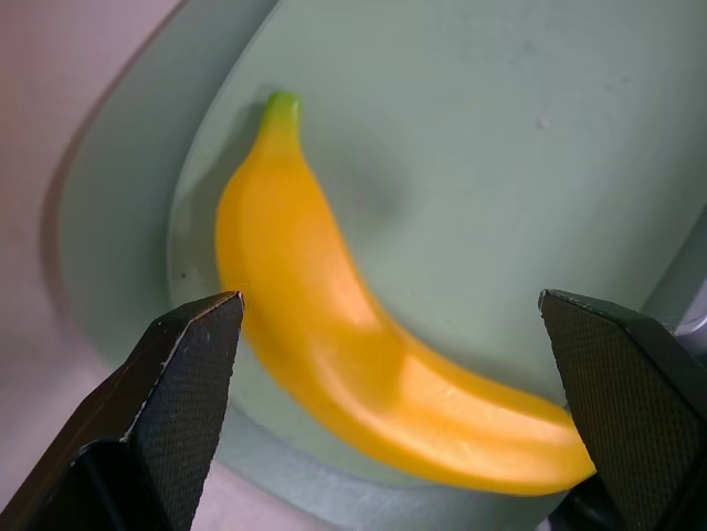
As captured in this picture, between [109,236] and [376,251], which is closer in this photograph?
[109,236]

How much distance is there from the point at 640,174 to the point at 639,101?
0.031 metres

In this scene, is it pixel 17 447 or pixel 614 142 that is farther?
pixel 614 142

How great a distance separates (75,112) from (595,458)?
156mm

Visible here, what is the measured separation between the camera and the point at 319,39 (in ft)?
0.455

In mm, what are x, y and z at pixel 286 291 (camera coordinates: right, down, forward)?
(-18, 7, 119)

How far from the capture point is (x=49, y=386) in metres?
0.127

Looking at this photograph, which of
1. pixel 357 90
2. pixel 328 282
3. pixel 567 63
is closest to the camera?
pixel 328 282

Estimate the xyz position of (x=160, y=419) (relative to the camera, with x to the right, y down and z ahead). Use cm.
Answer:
(-2.8, 2.2, 6.2)

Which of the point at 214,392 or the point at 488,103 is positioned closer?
the point at 214,392

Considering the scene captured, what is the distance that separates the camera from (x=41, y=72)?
122 mm

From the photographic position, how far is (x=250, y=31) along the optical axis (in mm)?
132

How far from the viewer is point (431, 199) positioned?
0.511ft

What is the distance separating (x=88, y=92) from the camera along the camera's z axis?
0.124m

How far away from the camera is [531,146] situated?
16.8 cm

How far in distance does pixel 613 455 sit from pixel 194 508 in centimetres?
7.3

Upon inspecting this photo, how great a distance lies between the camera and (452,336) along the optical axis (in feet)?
0.530

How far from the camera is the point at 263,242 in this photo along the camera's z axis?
0.394ft

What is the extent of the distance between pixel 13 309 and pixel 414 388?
0.120 metres

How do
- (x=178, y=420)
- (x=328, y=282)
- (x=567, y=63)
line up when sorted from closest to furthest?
1. (x=178, y=420)
2. (x=328, y=282)
3. (x=567, y=63)

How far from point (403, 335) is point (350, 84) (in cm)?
8.4

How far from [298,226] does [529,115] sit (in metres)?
0.106

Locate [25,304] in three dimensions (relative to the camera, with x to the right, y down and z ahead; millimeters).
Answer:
(-95, 11, 124)
